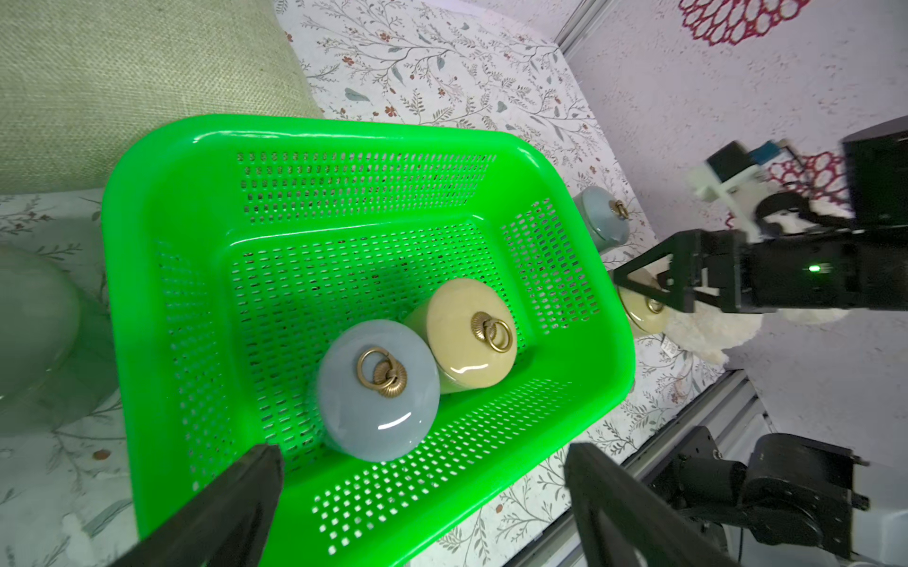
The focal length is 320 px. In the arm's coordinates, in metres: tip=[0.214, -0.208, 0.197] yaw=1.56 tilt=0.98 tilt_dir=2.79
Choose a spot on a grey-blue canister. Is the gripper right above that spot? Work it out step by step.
Grey-blue canister: pixel (379, 393)
Going straight down, the gripper lands at: (355, 450)
Offset right in the picture ~ 0.010 m
Offset up in the picture ~ 0.028 m
Picture right, in the arm's axes = (cos(yaw), sin(yaw)) = (cos(1.56), sin(1.56)) = (0.011, 1.000)
Picture up, in the arm's axes = (-sin(yaw), cos(yaw)) = (-1.000, 0.011)
Move = offset right * picture right + offset up * picture up = 0.010 * (0.011, 1.000) + 0.028 * (-1.000, 0.011) = (-0.028, 0.010) m
Goal = tip + move = (0.214, -0.208) + (-0.028, 0.010) = (0.186, -0.198) m
Length of the move = sqrt((-0.028)**2 + 0.010**2) = 0.030 m
Lined up (within 0.02 m)? 0.030 >= 0.02, so no
